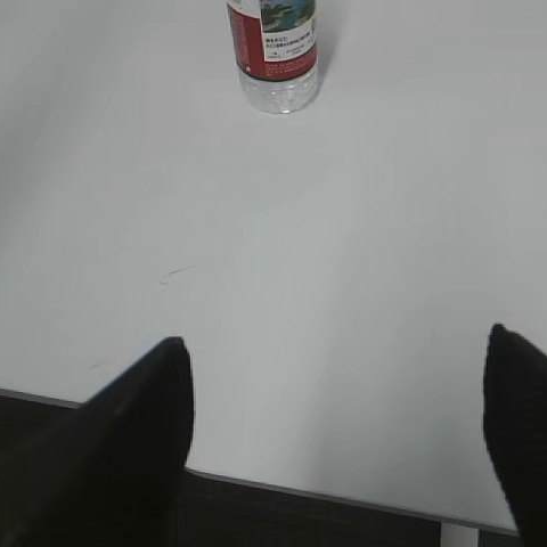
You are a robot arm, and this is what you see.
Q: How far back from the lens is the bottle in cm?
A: 39.6
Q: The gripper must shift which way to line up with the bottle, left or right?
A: left
